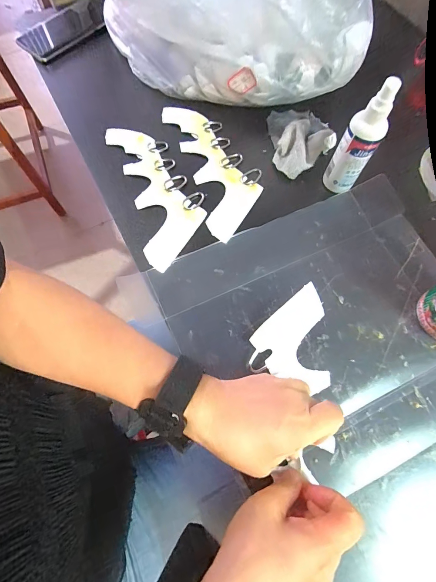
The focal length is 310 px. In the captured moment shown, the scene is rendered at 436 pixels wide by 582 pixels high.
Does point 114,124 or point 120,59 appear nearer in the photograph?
point 114,124

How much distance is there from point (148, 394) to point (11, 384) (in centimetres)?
15.1

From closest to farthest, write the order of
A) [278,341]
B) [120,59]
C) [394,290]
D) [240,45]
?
1. [278,341]
2. [394,290]
3. [240,45]
4. [120,59]

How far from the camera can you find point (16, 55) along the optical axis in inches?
61.06

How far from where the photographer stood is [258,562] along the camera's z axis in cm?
19.6

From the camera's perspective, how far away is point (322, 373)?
0.306m

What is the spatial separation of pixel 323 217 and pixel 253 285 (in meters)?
0.124

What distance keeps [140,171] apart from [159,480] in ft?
1.334

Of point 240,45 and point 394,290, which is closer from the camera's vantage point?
point 394,290

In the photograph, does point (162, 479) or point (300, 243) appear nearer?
point (300, 243)

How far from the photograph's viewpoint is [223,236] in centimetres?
37.2

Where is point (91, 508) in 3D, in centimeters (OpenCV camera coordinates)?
(-13.0, 22.4, 31.7)

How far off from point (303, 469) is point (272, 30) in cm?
49.9

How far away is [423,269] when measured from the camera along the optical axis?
0.357 m

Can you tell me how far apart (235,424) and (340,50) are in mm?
421

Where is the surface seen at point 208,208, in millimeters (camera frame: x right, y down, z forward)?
(-12, -103, 384)

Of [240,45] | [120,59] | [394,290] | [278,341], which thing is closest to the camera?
[278,341]

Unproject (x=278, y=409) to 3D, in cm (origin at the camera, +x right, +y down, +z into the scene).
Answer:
(4.6, 8.9, 23.2)

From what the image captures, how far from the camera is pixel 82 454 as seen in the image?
1.074 feet

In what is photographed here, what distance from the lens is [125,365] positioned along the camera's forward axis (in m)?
0.217

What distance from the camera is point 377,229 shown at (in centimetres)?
37.4

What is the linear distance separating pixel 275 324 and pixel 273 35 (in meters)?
0.366

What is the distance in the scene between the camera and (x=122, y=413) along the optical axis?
17.76 inches
